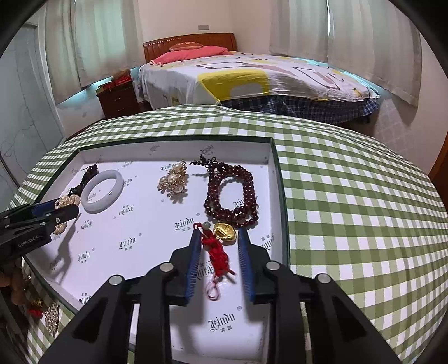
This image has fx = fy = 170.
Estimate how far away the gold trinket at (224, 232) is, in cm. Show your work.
Actual size ≈ 1.5 cm
Endpoints: (222, 240), (227, 223)
Apparent size = √((227 - 222)² + (240 - 223)²) = 18 px
Depth = focal length · actual size / apparent size = 170 · 1.5 / 18 = 14.2 cm
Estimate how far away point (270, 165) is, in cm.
18.5
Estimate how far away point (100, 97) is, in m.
1.41
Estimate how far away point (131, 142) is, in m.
0.21
